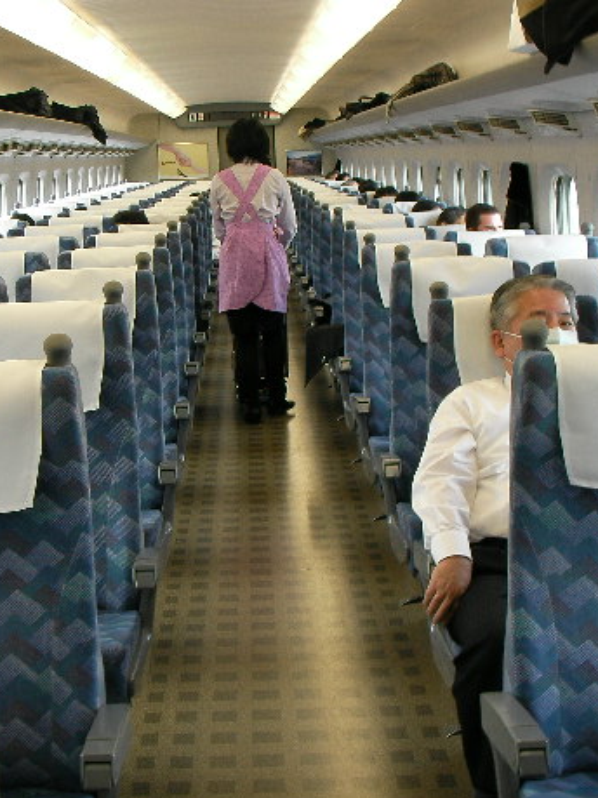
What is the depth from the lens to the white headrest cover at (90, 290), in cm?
459.9
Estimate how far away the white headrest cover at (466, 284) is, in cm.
455.7
